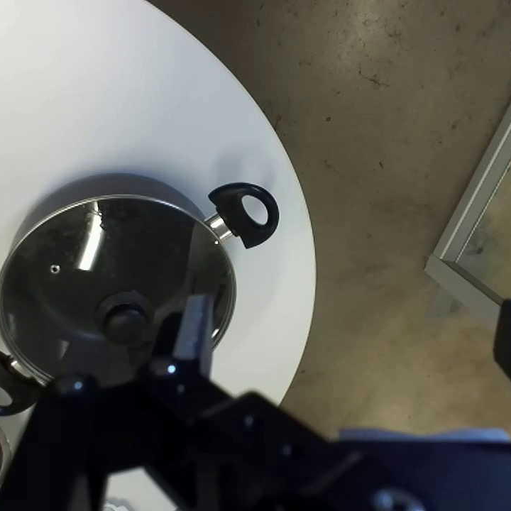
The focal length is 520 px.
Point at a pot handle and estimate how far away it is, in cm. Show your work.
Position in the image: (227, 196)
Edge pixels: (229, 183), (269, 237)
Apparent size = √((269 - 229)² + (237 - 183)²) = 67 px
Real size ≈ 7.5 cm
Distance from the camera = focal length · real size / apparent size = 520 · 7.5 / 67 = 58.2 cm
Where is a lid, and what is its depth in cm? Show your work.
Position in the image: (103, 270)
Edge pixels: (3, 333), (219, 242)
Apparent size = √((219 - 3)² + (333 - 242)²) = 234 px
Real size ≈ 23.9 cm
Distance from the camera = focal length · real size / apparent size = 520 · 23.9 / 234 = 53.1 cm
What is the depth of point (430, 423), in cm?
221.1
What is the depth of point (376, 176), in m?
1.615
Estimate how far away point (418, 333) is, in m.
1.959
